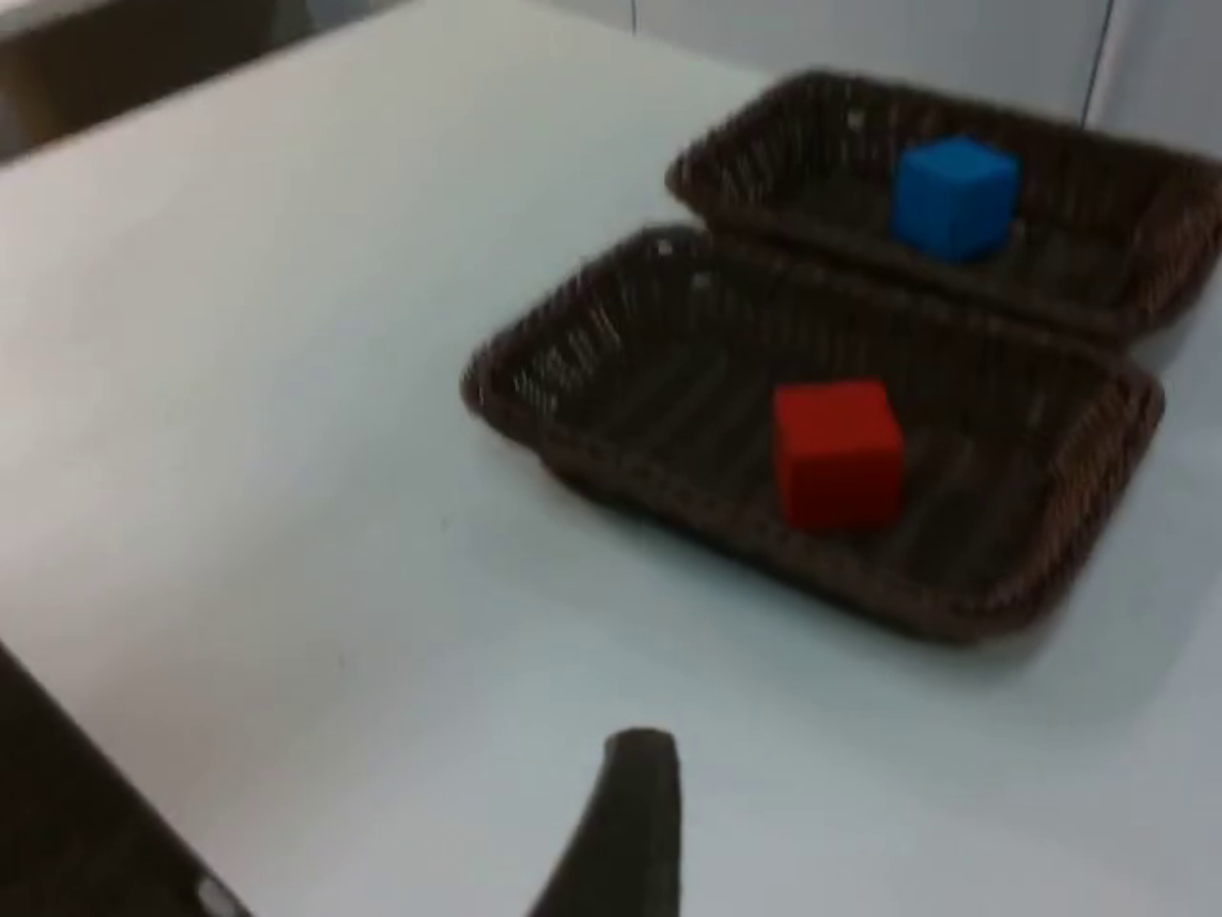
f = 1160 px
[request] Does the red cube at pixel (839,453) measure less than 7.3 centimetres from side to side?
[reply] yes
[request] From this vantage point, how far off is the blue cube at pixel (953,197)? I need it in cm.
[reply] 65.7
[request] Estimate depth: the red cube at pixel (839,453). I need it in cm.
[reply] 50.6
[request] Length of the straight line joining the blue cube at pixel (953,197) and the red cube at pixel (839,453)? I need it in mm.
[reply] 231
